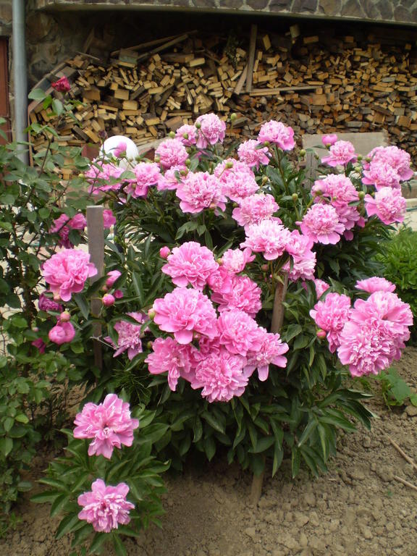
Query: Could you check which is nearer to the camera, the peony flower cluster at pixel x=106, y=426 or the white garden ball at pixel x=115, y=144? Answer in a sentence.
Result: The peony flower cluster sits closer.
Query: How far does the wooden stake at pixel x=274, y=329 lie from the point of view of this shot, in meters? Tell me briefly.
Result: Roughly 2.07 metres from the viewpoint.
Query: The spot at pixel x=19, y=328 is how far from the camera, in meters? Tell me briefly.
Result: About 2.03 metres.
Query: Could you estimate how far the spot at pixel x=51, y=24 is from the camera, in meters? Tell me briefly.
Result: 5.63 metres or so.
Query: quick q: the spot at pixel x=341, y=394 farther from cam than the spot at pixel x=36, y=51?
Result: no
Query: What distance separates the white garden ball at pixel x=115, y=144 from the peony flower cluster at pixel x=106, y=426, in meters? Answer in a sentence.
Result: The distance is about 3.01 metres.
